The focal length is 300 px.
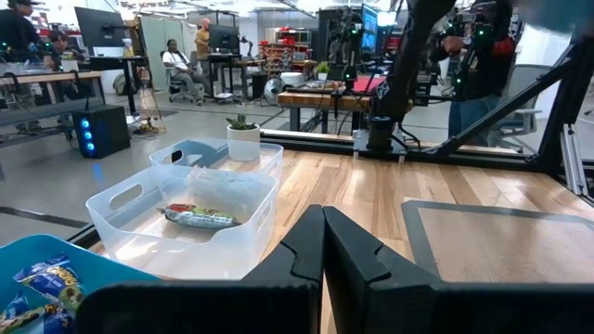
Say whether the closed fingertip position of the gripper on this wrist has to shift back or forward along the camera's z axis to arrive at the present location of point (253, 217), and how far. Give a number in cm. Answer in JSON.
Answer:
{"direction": "forward", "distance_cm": 20.9}

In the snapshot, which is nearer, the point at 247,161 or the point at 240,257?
the point at 240,257

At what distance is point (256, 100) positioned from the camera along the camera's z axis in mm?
5127

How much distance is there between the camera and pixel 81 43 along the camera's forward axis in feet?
10.267

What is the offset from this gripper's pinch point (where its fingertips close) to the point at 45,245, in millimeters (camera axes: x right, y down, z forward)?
(-262, 56, 184)

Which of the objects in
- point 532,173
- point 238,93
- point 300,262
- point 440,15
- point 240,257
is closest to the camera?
point 300,262

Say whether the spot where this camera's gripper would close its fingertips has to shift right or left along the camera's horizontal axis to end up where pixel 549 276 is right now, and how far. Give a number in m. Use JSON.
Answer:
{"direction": "right", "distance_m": 0.293}

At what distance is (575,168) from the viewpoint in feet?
1.981

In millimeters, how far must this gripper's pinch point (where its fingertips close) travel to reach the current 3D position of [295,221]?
363

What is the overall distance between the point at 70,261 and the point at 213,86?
16.295 ft

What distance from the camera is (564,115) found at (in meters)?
0.638

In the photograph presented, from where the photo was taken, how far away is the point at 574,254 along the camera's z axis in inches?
15.69

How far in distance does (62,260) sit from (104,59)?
3.820m

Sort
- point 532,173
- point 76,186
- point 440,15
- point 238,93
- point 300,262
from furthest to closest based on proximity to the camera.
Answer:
point 238,93
point 76,186
point 532,173
point 440,15
point 300,262

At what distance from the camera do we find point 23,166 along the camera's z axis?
2.709 meters

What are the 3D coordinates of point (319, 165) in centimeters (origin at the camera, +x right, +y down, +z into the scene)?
(4.7, -0.9, 69.3)

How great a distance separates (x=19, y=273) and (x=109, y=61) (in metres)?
3.850

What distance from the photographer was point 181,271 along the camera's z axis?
335 mm

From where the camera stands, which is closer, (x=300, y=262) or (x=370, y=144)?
(x=300, y=262)

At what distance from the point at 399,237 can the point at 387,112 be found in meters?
0.354

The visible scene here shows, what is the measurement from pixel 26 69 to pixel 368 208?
3.220 metres

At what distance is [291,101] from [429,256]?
146.7 centimetres

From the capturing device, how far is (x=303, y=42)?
172.91 inches

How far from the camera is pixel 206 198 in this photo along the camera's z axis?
0.465 metres

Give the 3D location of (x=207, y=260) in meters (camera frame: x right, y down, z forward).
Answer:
(-0.100, 0.098, 0.325)

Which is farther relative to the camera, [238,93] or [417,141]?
[238,93]

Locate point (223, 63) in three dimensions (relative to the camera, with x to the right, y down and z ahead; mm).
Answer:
(-1216, -1696, 4795)
